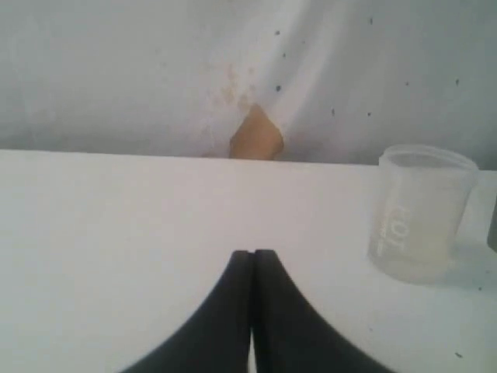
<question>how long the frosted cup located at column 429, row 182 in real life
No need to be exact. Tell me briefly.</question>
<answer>Around 0.16 meters, longest side.</answer>
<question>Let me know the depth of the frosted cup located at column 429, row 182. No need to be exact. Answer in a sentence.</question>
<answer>Its depth is about 0.39 meters.</answer>
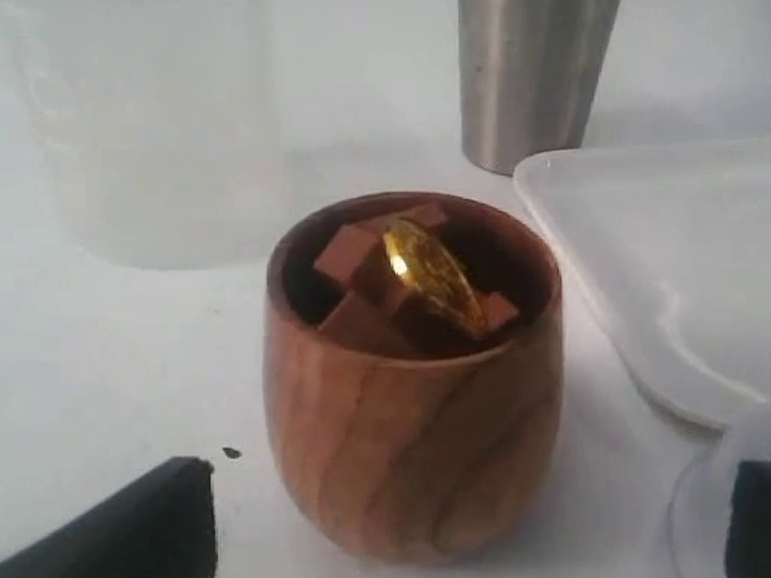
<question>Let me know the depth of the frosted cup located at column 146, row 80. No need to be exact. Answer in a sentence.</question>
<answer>Its depth is about 0.24 meters.</answer>
